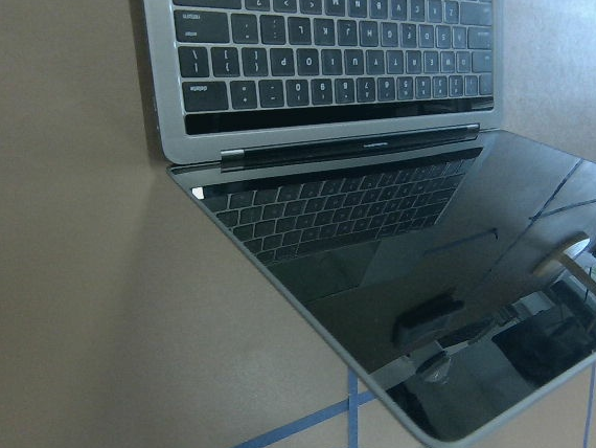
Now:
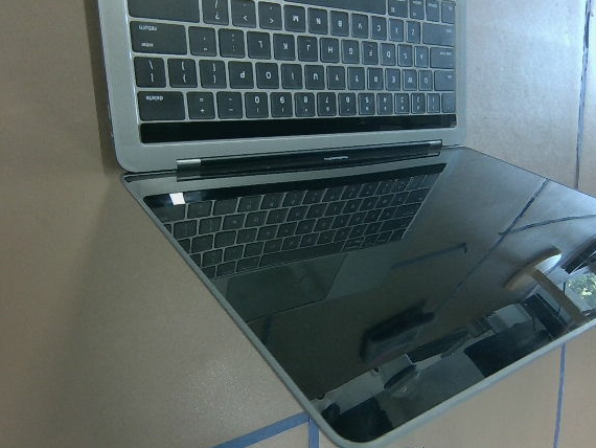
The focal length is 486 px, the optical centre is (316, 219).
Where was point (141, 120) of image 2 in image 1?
[186, 112]
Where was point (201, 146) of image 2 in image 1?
[244, 135]
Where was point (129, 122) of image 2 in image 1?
[174, 114]
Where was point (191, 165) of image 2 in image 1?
[235, 156]
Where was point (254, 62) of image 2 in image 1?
[295, 48]
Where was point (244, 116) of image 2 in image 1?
[285, 104]
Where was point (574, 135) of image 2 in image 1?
out of view
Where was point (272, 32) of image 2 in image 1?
[312, 17]
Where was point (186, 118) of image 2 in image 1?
[230, 108]
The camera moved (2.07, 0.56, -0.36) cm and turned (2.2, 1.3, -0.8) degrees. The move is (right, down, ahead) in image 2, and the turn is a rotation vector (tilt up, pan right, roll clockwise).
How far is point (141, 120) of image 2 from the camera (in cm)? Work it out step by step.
Match in image 1: (186, 112)
Lens distortion: small
With the camera's turn undone = (186, 112) rotated by (-2.2, -1.3, 0.8) degrees = (177, 129)
Shift in x = 177 - 141 = 36 px
Pixels from centre = 177 - 316 = -139 px
Depth = (focal length · move right - pixels from centre · move ahead) / shift = (486 · 2.07 - (-139) · (-0.36)) / 36 = (1006.02 - 50.04) / 36 = 955.98 / 36 = 26.6 cm
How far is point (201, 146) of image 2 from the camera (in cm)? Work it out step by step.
Match in image 1: (244, 135)
Lens distortion: small
With the camera's turn undone = (244, 135) rotated by (-2.2, -1.3, 0.8) degrees = (234, 153)
Shift in x = 234 - 201 = 33 px
Pixels from centre = 234 - 316 = -82 px
Depth = (focal length · move right - pixels from centre · move ahead) / shift = (486 · 2.07 - (-82) · (-0.36)) / 33 = (1006.02 - 29.52) / 33 = 976.5 / 33 = 29.6 cm
